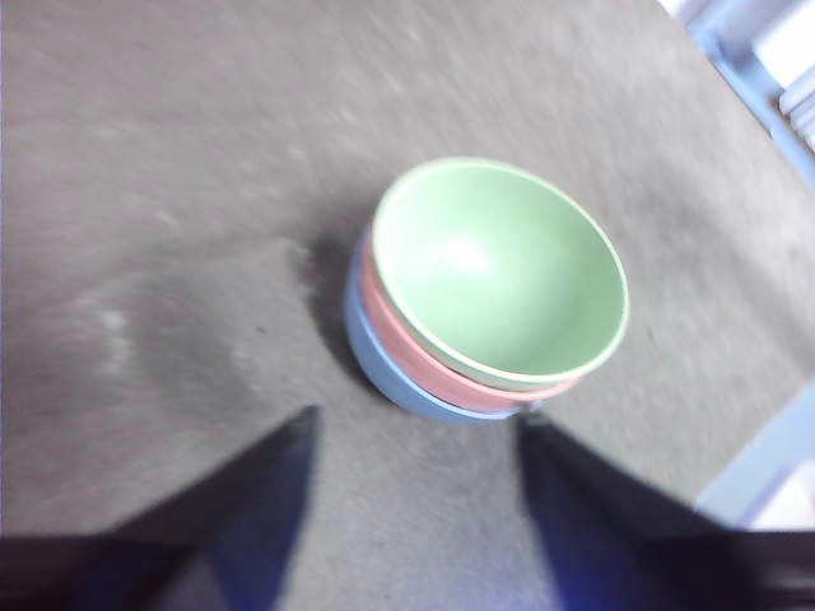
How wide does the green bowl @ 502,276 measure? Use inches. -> 5.8
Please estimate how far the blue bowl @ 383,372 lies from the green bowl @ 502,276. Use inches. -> 5.3
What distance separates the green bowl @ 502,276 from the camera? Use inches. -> 16.2
